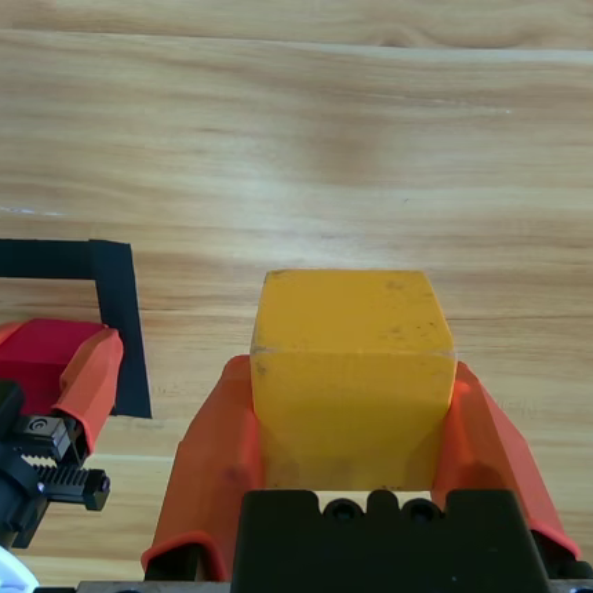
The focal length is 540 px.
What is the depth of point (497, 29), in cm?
21.2
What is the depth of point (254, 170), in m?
0.240
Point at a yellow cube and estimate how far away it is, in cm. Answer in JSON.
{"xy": [353, 362], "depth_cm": 11.3}
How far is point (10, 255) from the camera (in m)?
0.261
